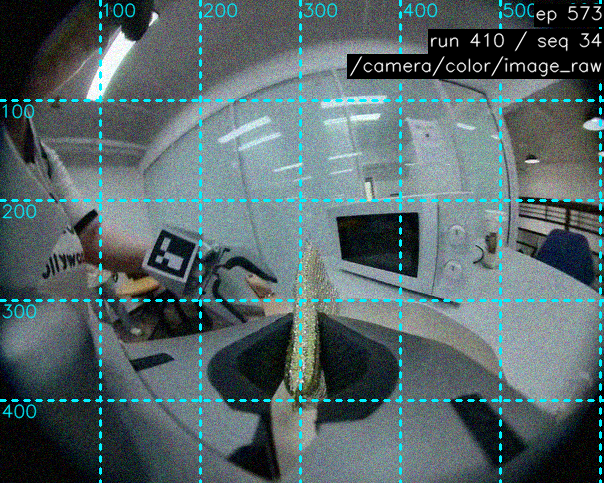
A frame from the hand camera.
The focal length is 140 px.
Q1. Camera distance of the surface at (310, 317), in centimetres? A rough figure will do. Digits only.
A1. 9

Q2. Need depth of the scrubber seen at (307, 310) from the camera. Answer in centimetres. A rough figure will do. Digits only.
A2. 10

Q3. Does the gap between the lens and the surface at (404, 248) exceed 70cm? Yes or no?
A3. No

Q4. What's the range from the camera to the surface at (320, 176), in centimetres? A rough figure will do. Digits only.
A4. 119

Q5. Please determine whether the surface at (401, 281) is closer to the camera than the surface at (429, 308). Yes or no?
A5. No

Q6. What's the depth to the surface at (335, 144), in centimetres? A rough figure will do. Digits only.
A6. 110

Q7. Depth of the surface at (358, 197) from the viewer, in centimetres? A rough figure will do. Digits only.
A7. 118

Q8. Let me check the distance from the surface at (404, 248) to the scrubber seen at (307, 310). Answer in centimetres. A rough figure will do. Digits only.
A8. 34

